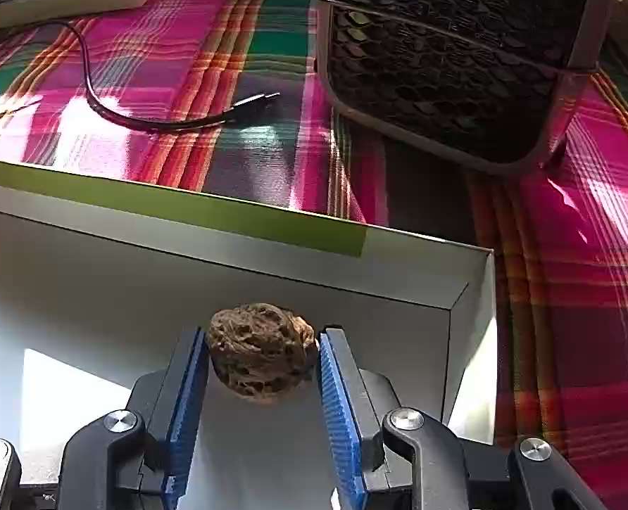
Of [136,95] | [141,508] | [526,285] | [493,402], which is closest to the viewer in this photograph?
[141,508]

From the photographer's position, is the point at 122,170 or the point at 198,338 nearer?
the point at 198,338

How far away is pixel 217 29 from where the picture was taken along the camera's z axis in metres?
0.260

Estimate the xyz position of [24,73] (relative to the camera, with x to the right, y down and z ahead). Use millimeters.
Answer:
(-194, -123, 228)

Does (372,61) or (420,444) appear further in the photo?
(372,61)

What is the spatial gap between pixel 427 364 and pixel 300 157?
102 millimetres

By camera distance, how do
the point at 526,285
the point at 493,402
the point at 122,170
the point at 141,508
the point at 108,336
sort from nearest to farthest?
the point at 141,508, the point at 493,402, the point at 108,336, the point at 526,285, the point at 122,170

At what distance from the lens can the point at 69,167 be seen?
17.6 cm

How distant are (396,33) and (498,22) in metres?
0.040

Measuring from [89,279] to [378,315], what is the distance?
0.103 meters

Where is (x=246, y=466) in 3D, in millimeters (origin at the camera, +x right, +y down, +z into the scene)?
(-18, 61, 113)

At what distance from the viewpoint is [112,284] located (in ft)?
0.467

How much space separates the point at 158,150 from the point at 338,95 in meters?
0.085

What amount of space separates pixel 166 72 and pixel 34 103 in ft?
0.277

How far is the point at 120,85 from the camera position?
8.54 inches

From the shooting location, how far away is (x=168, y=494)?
0.067 meters

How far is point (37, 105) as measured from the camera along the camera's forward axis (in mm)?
205

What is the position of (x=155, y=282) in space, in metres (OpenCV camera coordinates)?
(-0.055, 0.010, 0.144)

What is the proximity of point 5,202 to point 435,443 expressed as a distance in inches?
7.05

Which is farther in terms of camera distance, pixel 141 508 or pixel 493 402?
pixel 493 402

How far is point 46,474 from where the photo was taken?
0.203 feet

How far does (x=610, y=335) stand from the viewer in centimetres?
14.4

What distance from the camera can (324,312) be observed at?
0.468 feet
